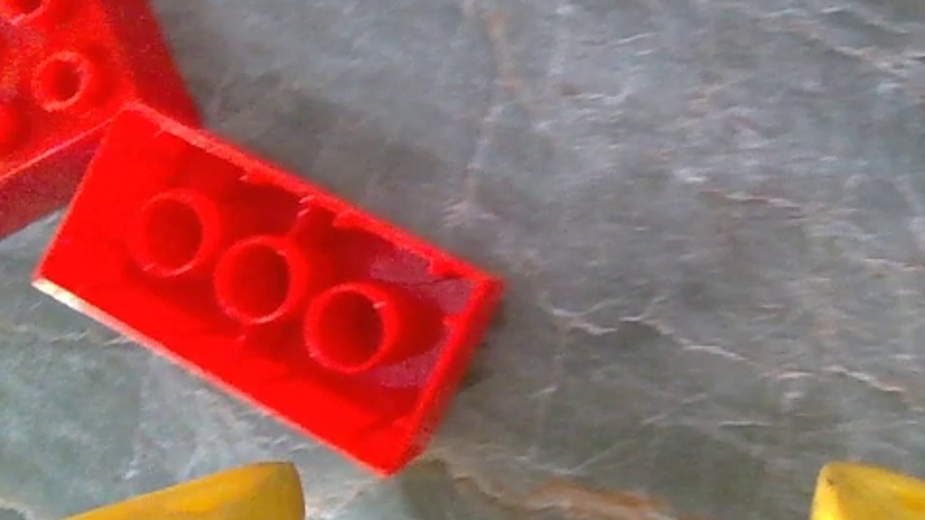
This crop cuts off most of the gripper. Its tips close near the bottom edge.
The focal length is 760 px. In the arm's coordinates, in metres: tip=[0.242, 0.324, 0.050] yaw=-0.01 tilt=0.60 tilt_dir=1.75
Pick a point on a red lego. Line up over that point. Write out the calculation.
Red lego: at (292, 298)
Spot straight below the gripper: (582, 452)
Error right in the picture ≈ -0.040 m
Error up in the picture ≈ 0.026 m
Picture right, in the arm's axes = (cos(yaw), sin(yaw)) = (cos(-0.01), sin(-0.01)) = (1.000, -0.010)
Picture up, in the arm's axes = (-sin(yaw), cos(yaw)) = (0.010, 1.000)
Move = error right * picture right + error up * picture up = -0.040 * (1.000, -0.010) + 0.026 * (0.010, 1.000) = (-0.040, 0.026) m
New position = tip + move = (0.242, 0.324) + (-0.040, 0.026) = (0.202, 0.350) m
Length of the move = sqrt((-0.040)^2 + 0.026^2) = 0.048 m
Lined up to begin with (within 0.02 m)? 0.048 >= 0.02, so no
